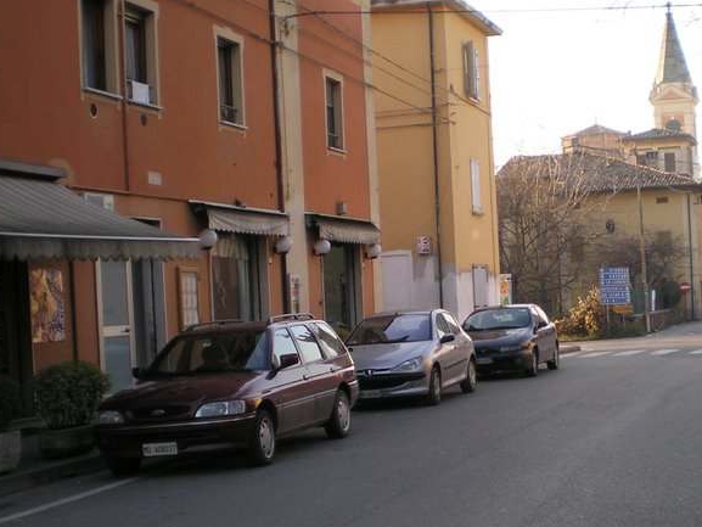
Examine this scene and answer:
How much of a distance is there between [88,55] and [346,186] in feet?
32.8

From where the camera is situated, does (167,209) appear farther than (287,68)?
No

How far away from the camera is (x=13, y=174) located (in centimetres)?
1576

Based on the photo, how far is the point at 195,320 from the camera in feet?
66.5

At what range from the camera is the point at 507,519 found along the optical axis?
844 centimetres

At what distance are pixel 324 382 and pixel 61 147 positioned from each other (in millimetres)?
5615

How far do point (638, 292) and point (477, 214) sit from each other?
25066 millimetres

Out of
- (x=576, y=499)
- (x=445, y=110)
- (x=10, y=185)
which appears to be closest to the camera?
(x=576, y=499)

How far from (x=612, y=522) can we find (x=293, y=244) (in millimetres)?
16264

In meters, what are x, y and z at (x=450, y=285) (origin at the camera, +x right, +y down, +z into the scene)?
(3.06, 0.67, 34.88)

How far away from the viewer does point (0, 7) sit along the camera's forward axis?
15753 mm

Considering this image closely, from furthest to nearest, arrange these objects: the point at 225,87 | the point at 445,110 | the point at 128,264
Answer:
the point at 445,110, the point at 225,87, the point at 128,264

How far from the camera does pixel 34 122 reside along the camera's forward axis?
16252 millimetres

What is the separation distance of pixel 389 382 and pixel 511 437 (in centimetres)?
531

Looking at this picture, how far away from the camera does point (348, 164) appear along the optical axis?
89.4 ft

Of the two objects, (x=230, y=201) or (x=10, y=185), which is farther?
(x=230, y=201)

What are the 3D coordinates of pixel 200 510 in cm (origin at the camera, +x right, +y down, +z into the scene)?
(-128, 210, 975)

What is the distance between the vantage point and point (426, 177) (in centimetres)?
3508

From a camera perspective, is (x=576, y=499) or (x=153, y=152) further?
(x=153, y=152)

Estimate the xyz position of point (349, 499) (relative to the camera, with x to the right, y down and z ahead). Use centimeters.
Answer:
(-1, 203, 977)

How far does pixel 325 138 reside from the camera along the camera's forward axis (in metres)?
26.1

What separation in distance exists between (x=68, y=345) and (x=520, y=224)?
3571 centimetres

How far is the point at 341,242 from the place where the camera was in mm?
26017
